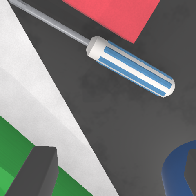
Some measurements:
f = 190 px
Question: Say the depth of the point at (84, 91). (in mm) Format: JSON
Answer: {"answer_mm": 148}

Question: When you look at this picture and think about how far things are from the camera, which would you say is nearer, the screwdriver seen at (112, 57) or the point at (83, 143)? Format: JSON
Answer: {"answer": "screwdriver seen at (112, 57)"}

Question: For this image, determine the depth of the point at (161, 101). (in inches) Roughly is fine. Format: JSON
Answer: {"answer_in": 6}

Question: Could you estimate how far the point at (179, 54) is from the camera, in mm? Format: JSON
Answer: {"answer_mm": 139}

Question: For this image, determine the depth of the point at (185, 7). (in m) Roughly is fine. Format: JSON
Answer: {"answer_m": 0.13}

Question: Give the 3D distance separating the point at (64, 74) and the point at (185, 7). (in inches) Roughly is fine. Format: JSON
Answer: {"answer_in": 4}

